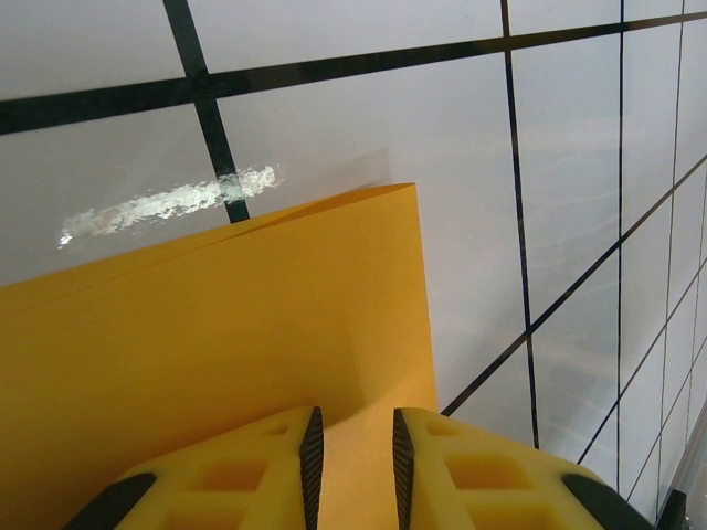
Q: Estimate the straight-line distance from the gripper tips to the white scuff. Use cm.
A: 5.8 cm
